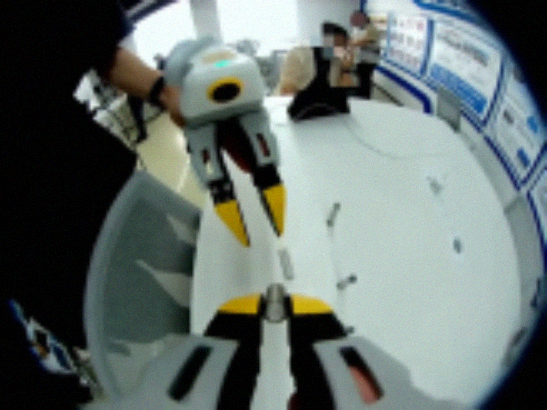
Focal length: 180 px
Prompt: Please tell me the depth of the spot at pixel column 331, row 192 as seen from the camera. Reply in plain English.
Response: Approximately 35.9 centimetres.

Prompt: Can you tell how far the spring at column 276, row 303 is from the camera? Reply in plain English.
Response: Roughly 10.7 centimetres.

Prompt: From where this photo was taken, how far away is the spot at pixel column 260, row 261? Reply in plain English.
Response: 29.3 centimetres or so.

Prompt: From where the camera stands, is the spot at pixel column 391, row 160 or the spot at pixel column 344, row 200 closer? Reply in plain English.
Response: The spot at pixel column 344, row 200, by the look of it.

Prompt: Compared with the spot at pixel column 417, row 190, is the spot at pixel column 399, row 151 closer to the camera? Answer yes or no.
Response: no

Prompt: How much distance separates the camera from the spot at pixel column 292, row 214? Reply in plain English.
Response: That's 33.7 centimetres.

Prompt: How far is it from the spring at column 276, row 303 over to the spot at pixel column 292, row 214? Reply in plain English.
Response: Just about 23.8 centimetres.

